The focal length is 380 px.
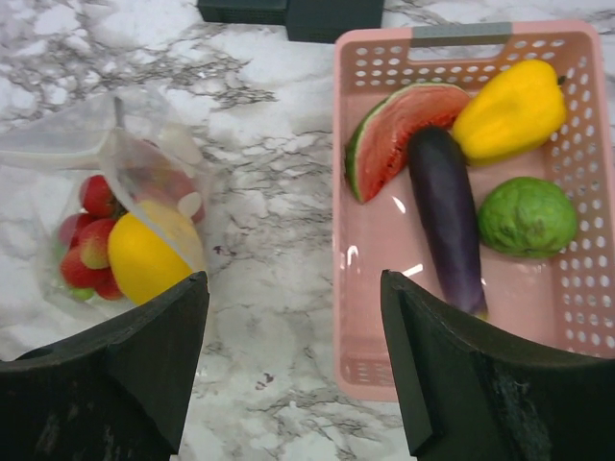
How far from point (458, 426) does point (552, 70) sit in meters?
0.33

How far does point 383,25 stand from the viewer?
40.4cm

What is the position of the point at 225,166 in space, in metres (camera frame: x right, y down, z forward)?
(-0.090, -0.070, 0.397)

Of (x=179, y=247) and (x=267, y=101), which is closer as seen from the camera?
(x=179, y=247)

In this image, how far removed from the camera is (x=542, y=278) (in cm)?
34.7

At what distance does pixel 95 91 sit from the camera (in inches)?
16.80

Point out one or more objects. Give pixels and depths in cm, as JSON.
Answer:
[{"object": "pink basket", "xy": [365, 370], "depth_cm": 31.0}, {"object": "watermelon slice", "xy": [389, 130], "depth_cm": 35.4}, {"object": "aubergine", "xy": [447, 216], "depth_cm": 32.1}, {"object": "yellow pepper", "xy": [509, 110], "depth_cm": 31.2}, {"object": "green fruit", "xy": [527, 216], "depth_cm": 29.0}]

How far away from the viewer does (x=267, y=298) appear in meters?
0.37

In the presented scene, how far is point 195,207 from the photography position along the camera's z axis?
304 mm

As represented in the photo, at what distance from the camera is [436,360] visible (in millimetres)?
87

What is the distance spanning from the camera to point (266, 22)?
413mm

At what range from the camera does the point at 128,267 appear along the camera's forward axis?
27.0 cm

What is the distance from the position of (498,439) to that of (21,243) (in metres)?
0.49

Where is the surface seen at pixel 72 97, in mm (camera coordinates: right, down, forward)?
(-274, -156, 429)

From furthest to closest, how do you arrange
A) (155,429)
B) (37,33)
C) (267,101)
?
(37,33), (267,101), (155,429)

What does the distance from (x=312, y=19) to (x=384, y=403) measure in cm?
38.8

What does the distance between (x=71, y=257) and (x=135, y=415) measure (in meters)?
0.26
